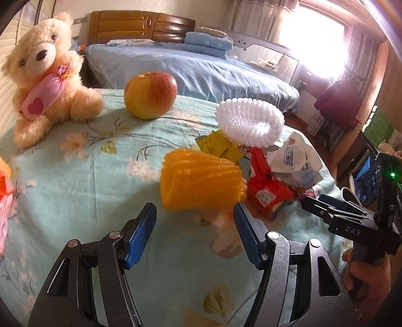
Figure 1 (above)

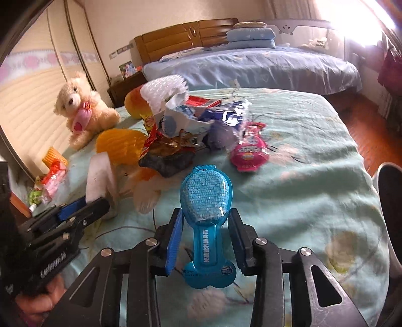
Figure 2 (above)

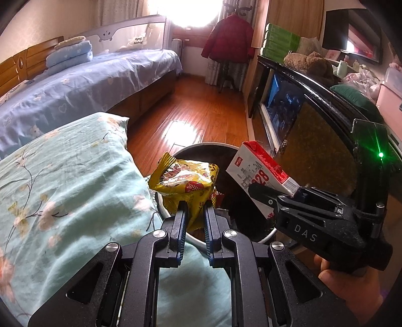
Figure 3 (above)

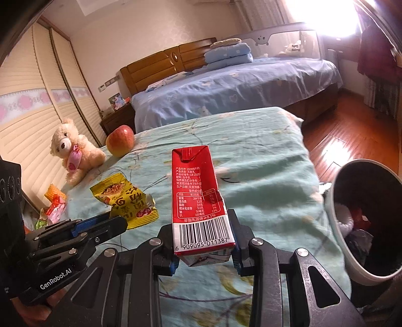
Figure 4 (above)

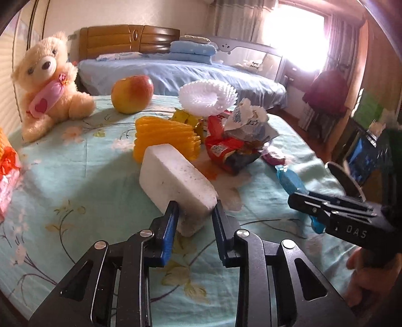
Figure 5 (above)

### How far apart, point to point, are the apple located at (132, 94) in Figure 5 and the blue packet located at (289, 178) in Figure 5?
11.5in.

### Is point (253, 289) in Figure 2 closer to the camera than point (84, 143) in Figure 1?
Yes.

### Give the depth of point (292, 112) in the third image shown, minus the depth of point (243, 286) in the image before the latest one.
16.2in.

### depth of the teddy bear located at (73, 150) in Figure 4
14.0in.

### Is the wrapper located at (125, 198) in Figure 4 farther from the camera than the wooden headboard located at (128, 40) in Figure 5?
No.

